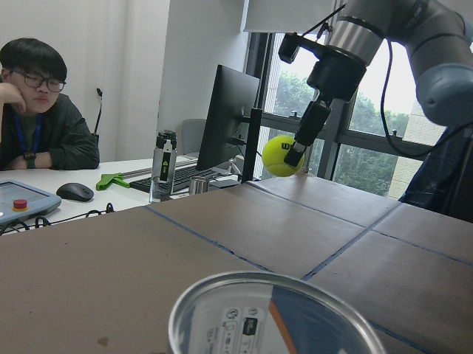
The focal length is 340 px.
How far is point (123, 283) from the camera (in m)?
0.488
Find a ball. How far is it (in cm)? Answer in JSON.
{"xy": [276, 147], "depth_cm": 50.3}
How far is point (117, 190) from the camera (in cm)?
115.3
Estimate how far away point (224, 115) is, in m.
1.100
